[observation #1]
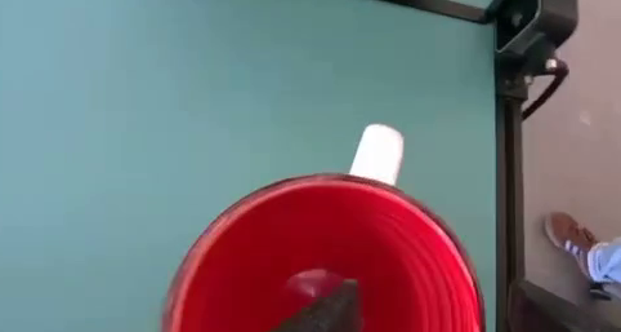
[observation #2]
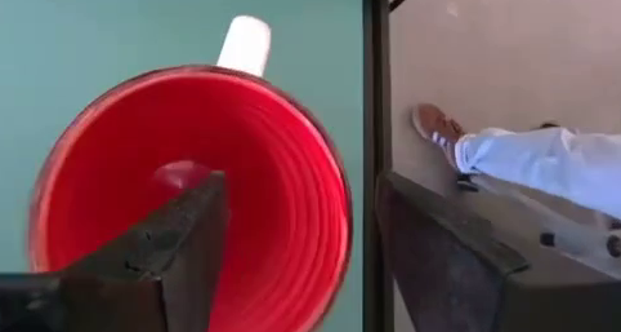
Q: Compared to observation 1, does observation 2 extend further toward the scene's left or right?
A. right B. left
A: A.
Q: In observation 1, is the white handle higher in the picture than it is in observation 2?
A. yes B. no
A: B.
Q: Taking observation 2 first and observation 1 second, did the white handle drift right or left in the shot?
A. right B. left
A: A.
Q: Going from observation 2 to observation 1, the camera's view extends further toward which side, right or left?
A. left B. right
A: A.
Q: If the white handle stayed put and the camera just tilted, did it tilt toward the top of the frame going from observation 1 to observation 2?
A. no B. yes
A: A.
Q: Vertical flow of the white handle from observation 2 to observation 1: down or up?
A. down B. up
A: A.
